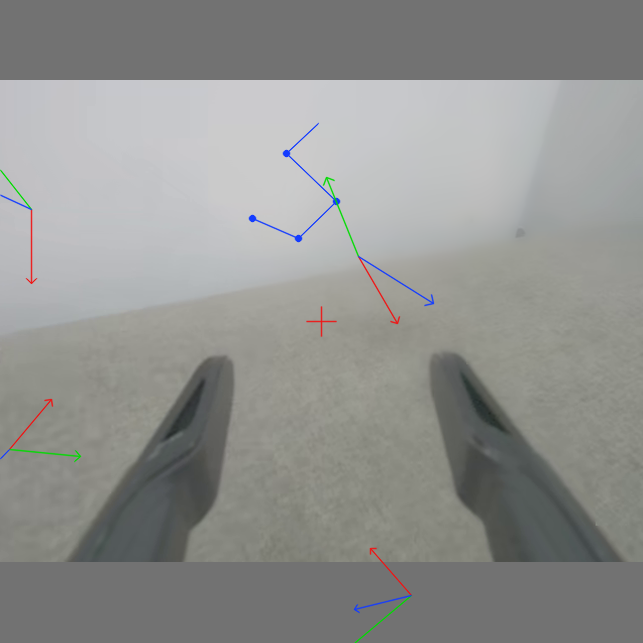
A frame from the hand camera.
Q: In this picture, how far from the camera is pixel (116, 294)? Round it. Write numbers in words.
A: fifty centimetres
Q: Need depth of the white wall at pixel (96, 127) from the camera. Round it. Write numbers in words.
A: forty-two centimetres
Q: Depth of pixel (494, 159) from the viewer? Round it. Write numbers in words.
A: sixty-six centimetres
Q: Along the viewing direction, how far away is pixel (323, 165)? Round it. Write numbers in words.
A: fifty-four centimetres
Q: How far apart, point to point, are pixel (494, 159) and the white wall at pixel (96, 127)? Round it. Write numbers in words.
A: forty-nine centimetres
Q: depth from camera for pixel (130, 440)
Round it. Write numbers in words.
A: twenty-four centimetres
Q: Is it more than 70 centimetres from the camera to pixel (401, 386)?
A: nope
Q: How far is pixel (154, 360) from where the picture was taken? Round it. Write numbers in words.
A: twenty-nine centimetres
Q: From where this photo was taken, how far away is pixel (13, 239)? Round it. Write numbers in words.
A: forty-three centimetres
